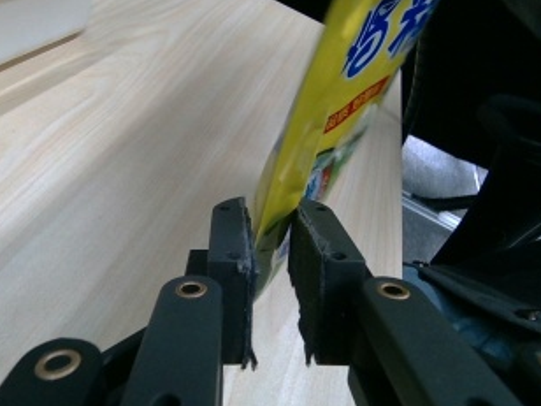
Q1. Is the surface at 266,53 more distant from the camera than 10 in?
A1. yes

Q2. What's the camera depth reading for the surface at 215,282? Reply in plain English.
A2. The surface at 215,282 is at a depth of 2.9 in.

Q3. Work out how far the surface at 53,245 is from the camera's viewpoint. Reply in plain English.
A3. The estimated depth of the surface at 53,245 from the camera is 6.5 in.

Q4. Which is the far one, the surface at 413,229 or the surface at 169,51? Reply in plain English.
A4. Of the surface at 413,229 and the surface at 169,51, the more remote from the camera is the surface at 413,229.

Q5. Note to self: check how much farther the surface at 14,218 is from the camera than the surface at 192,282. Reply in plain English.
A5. The camera's distance to the surface at 14,218 is greater than its distance to the surface at 192,282 by 3.6 in.

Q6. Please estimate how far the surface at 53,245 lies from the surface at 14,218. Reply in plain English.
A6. distance from the surface at 53,245 to the surface at 14,218 is roughly 0.9 in

